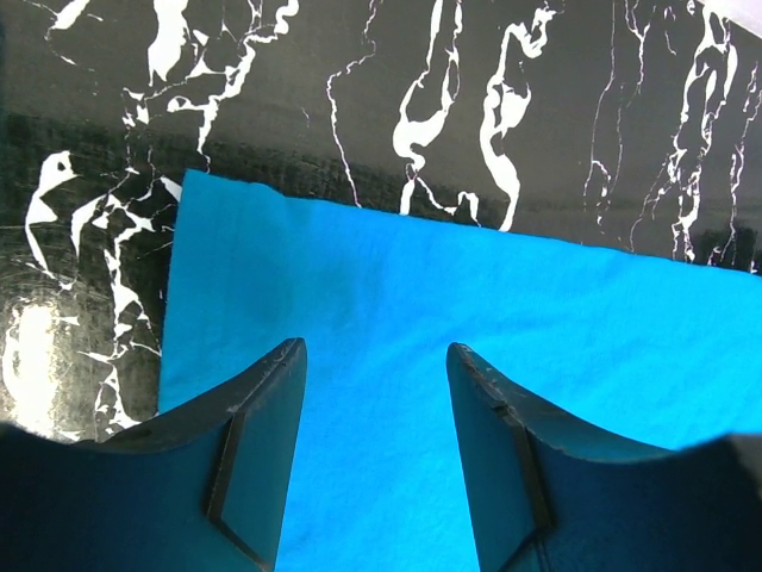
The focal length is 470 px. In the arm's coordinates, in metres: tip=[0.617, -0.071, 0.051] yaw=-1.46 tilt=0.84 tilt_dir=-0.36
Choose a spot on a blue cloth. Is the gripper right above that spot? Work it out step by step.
Blue cloth: at (641, 344)
Where the gripper would land: (342, 331)
Offset right in the image ≈ 0.176 m
Offset up in the image ≈ -0.023 m
Image right, in the arm's axes = (cos(yaw), sin(yaw)) = (cos(-1.46), sin(-1.46)) = (0.111, -0.994)
Image up, in the arm's axes = (-sin(yaw), cos(yaw)) = (0.994, 0.111)
Move = offset right × image right + offset up × image up = 0.176 × (0.111, -0.994) + (-0.023) × (0.994, 0.111) = (-0.003, -0.177) m
Target = tip + move = (0.617, -0.071) + (-0.003, -0.177) = (0.614, -0.248) m
Distance to move = √((-0.003)² + (-0.177)²) = 0.177 m
Lined up (within 0.02 m)? 0.177 ≥ 0.02, so no
